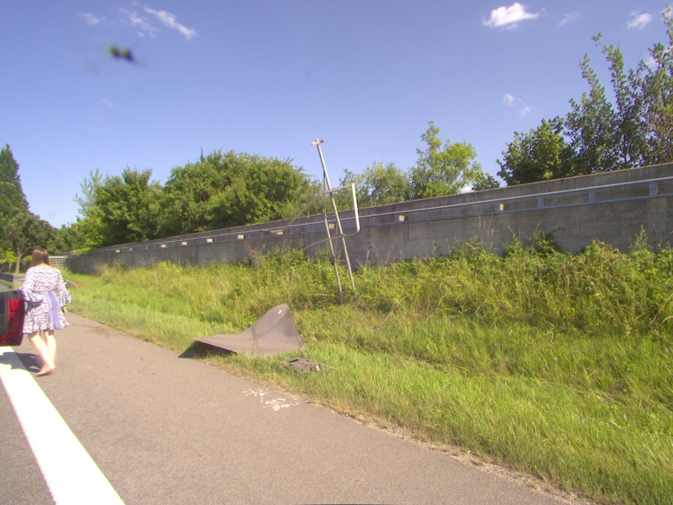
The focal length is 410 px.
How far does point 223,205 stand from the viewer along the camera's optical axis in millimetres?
18737

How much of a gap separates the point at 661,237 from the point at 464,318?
3.28 meters

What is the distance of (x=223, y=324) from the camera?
10.6 metres

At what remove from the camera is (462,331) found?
6.86 m

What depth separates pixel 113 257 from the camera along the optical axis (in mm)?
27894

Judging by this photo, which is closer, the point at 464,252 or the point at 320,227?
the point at 464,252

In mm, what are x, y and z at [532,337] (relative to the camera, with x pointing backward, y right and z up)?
(-6215, 2989, -1243)

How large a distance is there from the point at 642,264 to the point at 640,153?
10.5 ft

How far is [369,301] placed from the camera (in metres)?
9.18

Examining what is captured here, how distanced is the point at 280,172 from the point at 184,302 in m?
6.23

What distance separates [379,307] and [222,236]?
32.6 feet

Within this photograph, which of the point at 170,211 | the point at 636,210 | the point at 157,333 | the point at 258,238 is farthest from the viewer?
the point at 170,211

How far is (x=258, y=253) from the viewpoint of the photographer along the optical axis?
13493 millimetres

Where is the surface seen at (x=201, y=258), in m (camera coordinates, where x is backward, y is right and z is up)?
(-18.28, -5.94, -0.26)

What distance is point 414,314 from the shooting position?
25.9ft

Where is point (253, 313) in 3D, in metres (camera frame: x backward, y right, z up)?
(-11.11, -2.24, -1.57)

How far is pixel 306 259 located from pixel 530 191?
6880 millimetres

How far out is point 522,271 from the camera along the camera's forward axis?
7.04 m

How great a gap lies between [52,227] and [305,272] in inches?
1667

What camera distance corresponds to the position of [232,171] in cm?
2170

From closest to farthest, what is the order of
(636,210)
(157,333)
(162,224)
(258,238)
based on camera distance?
1. (636,210)
2. (157,333)
3. (258,238)
4. (162,224)

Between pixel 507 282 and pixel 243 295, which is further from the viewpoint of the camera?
pixel 243 295

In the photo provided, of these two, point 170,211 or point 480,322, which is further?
point 170,211
